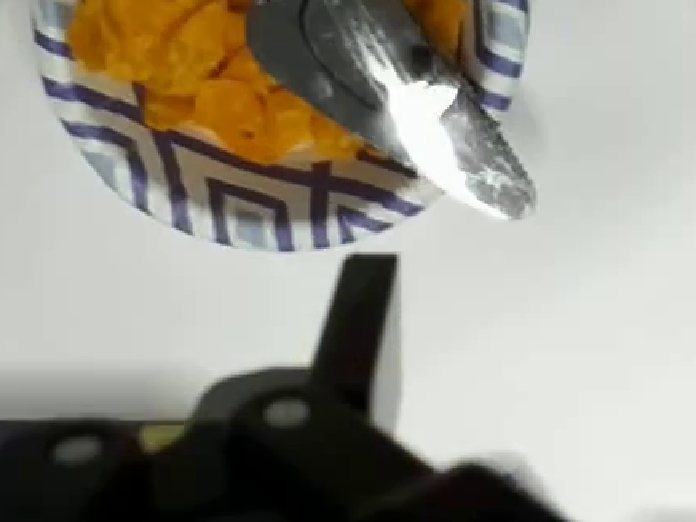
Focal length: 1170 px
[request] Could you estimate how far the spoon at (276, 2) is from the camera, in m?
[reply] Looks like 0.355 meters.
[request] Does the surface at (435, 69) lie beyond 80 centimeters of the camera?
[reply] Nope.
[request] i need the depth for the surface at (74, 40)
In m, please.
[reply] The camera is 0.361 meters from the surface at (74, 40).
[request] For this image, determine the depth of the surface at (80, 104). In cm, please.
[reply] 36.6 centimeters, roughly.
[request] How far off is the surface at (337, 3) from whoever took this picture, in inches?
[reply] Looks like 13.9 inches.
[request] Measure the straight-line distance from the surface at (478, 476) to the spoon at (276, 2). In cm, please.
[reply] About 27.5 centimeters apart.
